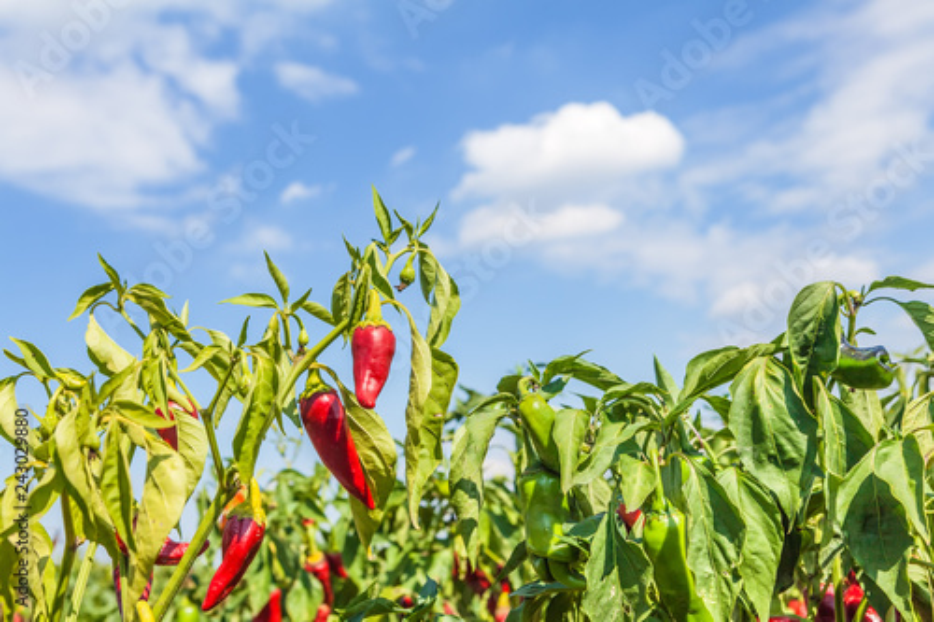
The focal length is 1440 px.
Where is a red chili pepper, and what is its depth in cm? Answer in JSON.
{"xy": [333, 438], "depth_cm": 96.7}
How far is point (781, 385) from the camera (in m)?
0.983
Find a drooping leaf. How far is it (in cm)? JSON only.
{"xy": [774, 432], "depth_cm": 98.1}
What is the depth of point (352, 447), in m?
0.976
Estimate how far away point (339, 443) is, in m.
0.969
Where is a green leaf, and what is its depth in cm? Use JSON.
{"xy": [417, 415], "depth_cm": 94.3}
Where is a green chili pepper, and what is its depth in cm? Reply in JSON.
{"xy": [546, 514], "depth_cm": 107.3}
